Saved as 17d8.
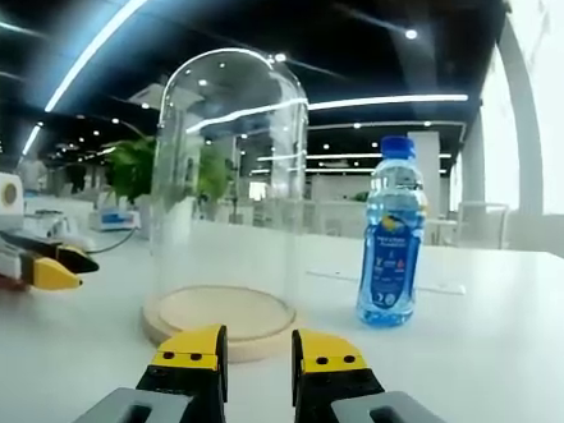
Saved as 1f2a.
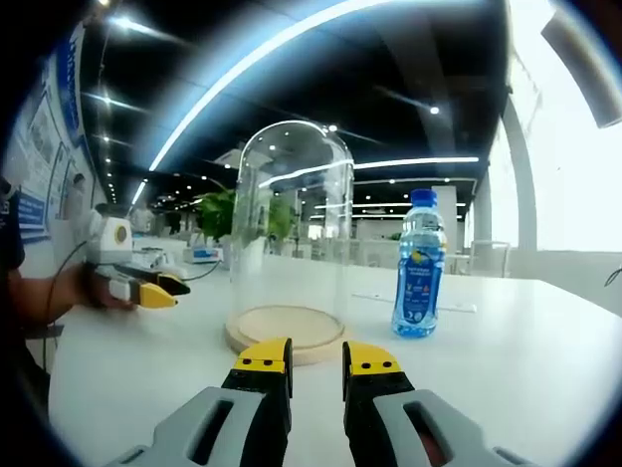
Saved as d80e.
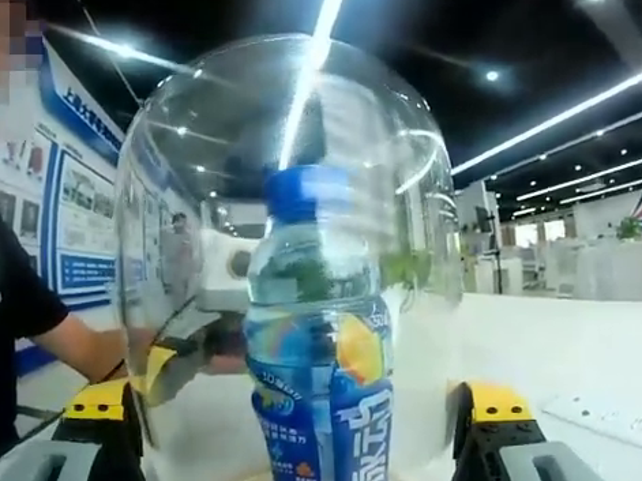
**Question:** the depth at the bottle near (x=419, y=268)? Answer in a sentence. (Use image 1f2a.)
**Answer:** From the lens, the bottle near (x=419, y=268) is about 0.244 m away.

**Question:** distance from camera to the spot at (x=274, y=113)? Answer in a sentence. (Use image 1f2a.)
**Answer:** The z-distance from the camera to the spot at (x=274, y=113) is 2.728 m.

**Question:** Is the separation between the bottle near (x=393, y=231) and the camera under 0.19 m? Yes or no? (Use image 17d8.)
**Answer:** no

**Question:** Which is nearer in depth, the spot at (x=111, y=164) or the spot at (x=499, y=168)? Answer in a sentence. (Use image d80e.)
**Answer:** In the depth comparison of the spot at (x=111, y=164) and the spot at (x=499, y=168), the closer one is the spot at (x=111, y=164).

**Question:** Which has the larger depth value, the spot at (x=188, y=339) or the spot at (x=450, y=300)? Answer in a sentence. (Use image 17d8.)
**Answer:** In terms of distance to the camera, between the spot at (x=188, y=339) and the spot at (x=450, y=300) the larger belongs to the spot at (x=450, y=300).

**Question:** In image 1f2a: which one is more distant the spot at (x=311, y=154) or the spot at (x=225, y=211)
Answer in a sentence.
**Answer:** When the spot at (x=311, y=154) and the spot at (x=225, y=211) are compared by camera distance, the farther is the spot at (x=225, y=211).

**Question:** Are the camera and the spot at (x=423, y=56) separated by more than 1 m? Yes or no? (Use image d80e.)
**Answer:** yes

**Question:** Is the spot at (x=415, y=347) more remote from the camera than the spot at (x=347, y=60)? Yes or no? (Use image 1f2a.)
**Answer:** no

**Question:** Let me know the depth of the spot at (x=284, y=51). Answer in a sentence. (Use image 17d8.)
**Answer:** The depth of the spot at (x=284, y=51) is 2.812 m.

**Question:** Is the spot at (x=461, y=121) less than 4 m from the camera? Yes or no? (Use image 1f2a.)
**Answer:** yes

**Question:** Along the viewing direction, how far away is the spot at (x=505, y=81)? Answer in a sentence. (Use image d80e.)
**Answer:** The distance from the camera to the spot at (x=505, y=81) is 2.221 m.

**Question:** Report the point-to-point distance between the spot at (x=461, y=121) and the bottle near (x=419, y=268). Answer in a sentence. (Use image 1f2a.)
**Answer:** Between the spot at (x=461, y=121) and the bottle near (x=419, y=268), the distance is 3.342 m.

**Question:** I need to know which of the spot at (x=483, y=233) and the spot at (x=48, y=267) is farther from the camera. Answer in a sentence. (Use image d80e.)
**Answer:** Ranking the spot at (x=483, y=233) and the spot at (x=48, y=267) by depth, the farther comes out as the spot at (x=483, y=233).

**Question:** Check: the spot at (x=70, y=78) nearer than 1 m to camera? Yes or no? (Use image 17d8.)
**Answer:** no

